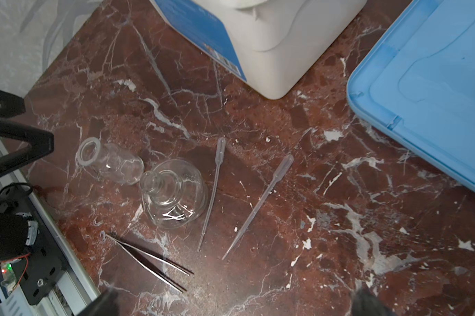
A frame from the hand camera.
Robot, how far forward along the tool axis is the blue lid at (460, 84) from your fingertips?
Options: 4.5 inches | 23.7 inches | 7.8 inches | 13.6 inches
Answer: 7.8 inches
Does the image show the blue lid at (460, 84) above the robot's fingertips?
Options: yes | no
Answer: yes
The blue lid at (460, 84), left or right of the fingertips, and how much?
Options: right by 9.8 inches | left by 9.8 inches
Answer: right by 9.8 inches
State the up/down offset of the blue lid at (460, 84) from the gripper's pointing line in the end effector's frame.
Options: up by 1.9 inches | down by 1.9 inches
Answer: up by 1.9 inches
